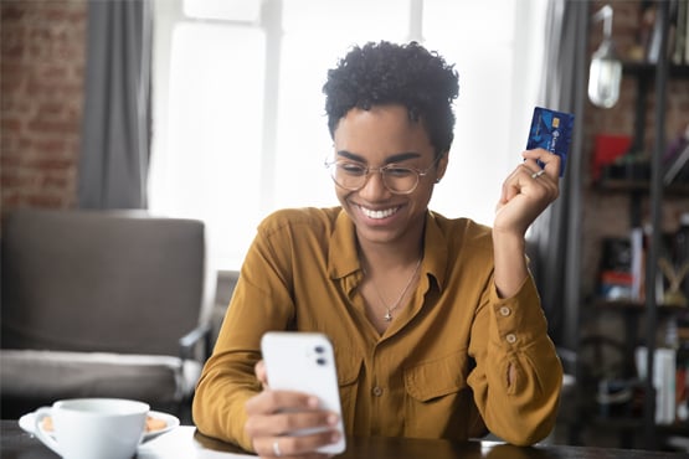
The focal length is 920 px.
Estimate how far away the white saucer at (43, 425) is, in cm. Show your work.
Edges: (18, 422), (178, 426)
Actual size ≈ 22.6 cm
Size in the image = √((178 − 18)² + (426 − 422)²) = 160 px
Distance = focal length × actual size ÷ size in the image = 920 × 22.6 ÷ 160 = 129.9 cm
